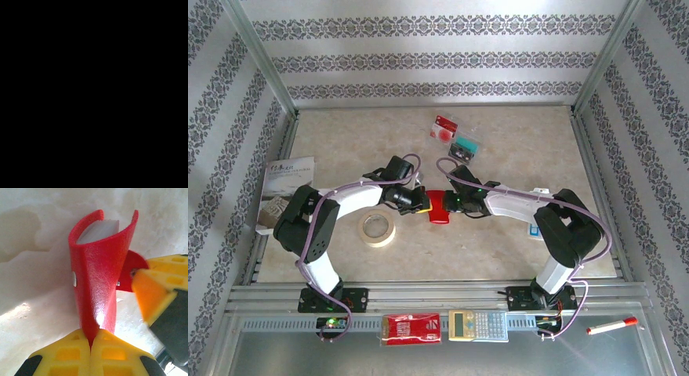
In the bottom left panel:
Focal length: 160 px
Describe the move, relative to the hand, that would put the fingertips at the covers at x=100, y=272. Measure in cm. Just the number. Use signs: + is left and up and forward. (-0.4, 4.3, -0.2)
